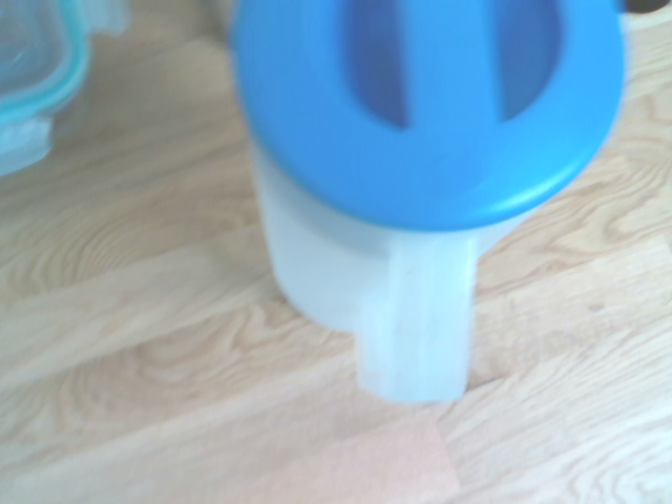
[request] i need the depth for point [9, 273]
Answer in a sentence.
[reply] From the viewpoint of this photo, point [9, 273] is 41.5 cm away.
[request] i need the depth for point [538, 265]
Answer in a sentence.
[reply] From the viewpoint of this photo, point [538, 265] is 44.7 cm away.
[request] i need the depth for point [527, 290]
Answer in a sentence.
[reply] From the viewpoint of this photo, point [527, 290] is 44.2 cm away.
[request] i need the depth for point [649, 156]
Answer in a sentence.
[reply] From the viewpoint of this photo, point [649, 156] is 47.7 cm away.
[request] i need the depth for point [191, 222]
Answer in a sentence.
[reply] From the viewpoint of this photo, point [191, 222] is 43.5 cm away.
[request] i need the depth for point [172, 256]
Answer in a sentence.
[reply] From the viewpoint of this photo, point [172, 256] is 42.7 cm away.
